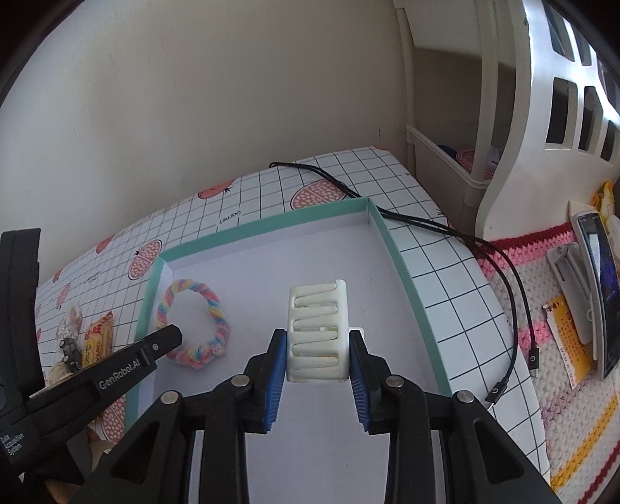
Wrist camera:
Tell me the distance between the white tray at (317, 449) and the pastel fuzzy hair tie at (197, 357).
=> 111 mm
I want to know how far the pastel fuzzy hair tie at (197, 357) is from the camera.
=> 161 mm
